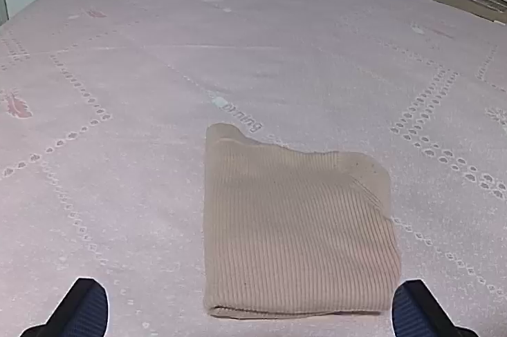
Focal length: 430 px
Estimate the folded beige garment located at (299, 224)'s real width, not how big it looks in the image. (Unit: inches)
9 in or so.

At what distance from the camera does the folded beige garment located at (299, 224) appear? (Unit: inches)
Close to 19 in.

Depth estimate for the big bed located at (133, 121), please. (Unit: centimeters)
It's about 68 cm away.

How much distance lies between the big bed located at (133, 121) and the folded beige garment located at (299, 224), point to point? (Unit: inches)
Approximately 14 in.

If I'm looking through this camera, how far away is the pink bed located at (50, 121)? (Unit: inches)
Depth: 27 in.

